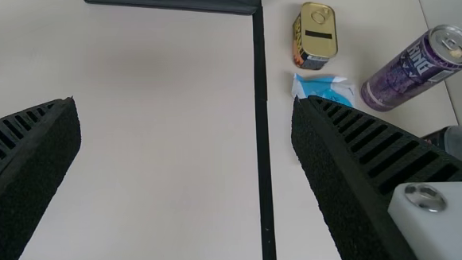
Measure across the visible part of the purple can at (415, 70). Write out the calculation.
True span ≈ 5.7 cm
Opposite edges: (403, 50), (427, 89)
Span in the image = √((427 − 403)² + (89 − 50)²) = 46 px
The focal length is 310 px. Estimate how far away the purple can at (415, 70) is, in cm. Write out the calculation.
Depth = focal length × true span ÷ span in the image = 310 × 5.7 ÷ 46 = 38.4 cm
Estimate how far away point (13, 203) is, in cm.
7.3
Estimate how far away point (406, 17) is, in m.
0.562
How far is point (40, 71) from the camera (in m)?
0.467
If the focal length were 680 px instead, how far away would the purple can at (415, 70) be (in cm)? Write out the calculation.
Depth = focal length × true span ÷ span in the image = 680 × 5.7 ÷ 46 = 84.3 cm
